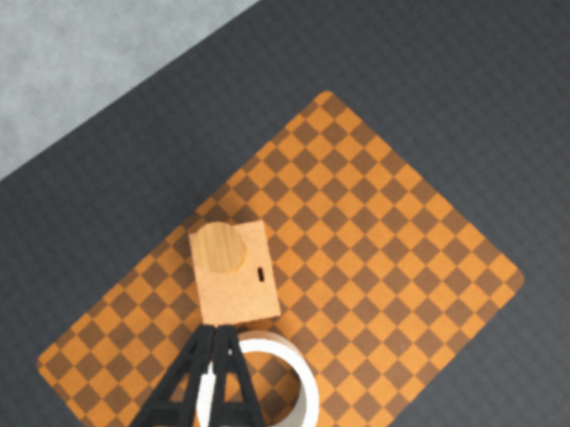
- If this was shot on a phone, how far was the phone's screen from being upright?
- About 79 deg
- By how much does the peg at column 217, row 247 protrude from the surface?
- About 65 mm
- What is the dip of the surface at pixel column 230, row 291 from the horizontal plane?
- About 0 deg
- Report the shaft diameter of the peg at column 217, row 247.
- About 27 mm
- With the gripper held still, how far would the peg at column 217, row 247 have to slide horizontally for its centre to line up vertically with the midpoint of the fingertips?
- About 37 mm
